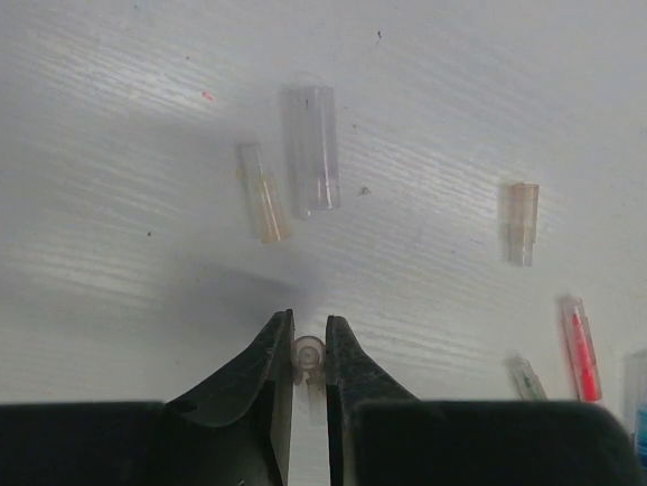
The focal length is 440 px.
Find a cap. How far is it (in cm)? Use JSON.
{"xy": [311, 156], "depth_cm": 15.1}
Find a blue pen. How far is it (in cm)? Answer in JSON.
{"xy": [645, 364], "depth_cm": 20.9}
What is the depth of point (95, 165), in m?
0.139
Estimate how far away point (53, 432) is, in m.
0.032
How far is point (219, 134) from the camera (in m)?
0.144
